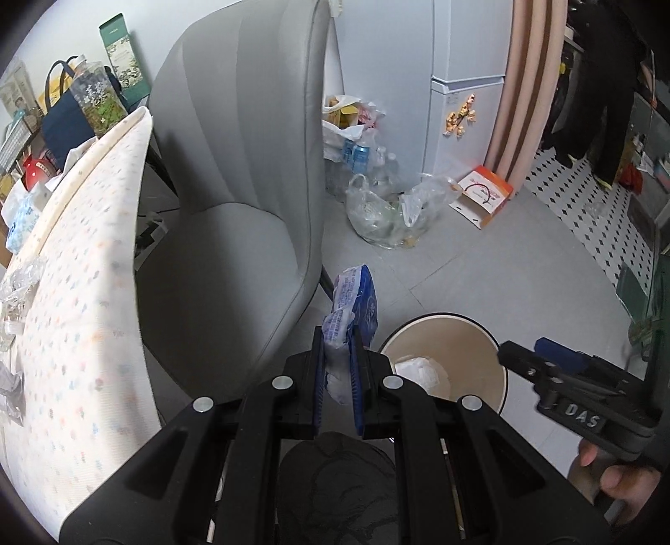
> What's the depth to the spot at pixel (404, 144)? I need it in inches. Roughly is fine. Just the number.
34
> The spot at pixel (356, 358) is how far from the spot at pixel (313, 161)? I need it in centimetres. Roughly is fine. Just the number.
26
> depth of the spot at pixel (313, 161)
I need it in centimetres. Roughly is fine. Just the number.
29
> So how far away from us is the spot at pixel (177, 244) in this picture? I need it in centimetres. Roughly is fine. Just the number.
54
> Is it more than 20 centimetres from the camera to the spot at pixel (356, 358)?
no
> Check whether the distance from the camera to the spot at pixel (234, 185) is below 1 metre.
yes
